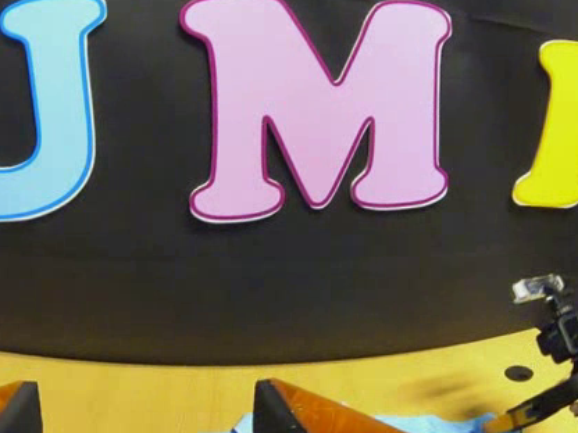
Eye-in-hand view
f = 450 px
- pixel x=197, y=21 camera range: 46.9 cm
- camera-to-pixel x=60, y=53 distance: 43.9 cm
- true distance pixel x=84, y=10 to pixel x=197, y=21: 13.6 cm
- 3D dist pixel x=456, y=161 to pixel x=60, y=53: 55.0 cm
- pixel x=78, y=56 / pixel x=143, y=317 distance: 41.9 cm
